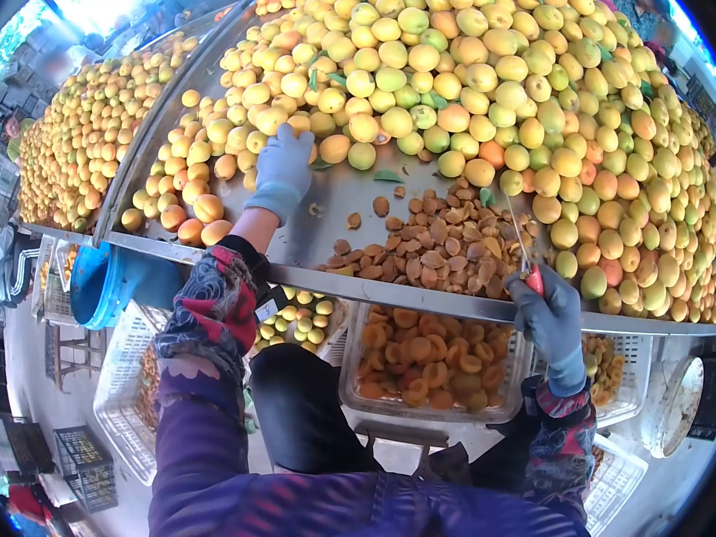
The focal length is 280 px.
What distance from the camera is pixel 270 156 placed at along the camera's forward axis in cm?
33.8

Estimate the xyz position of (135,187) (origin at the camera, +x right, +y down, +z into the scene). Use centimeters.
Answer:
(-51.4, -18.6, 46.3)

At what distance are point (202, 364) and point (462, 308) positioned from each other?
0.284 m

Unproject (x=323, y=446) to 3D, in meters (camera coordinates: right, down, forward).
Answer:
(-0.043, 0.248, 0.321)

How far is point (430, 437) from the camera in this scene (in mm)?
658

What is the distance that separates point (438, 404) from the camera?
1.556ft

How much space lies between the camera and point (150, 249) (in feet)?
1.260

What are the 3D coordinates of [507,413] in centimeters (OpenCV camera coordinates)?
(29.8, 28.5, 42.8)

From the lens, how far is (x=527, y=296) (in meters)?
0.229

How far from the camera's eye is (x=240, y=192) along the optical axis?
0.455 meters

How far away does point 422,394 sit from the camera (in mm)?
465

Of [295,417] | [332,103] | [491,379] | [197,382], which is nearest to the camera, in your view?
[197,382]

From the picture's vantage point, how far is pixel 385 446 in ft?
2.140

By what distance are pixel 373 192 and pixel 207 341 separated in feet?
1.083

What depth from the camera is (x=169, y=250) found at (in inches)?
14.78

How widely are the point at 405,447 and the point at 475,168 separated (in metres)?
0.709

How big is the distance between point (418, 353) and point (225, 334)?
380mm

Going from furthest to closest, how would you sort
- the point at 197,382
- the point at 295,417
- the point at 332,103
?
1. the point at 332,103
2. the point at 295,417
3. the point at 197,382

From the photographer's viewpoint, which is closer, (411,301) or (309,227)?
(411,301)

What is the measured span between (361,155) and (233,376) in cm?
34.9

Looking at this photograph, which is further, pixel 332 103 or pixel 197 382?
pixel 332 103

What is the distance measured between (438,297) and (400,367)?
0.852 feet
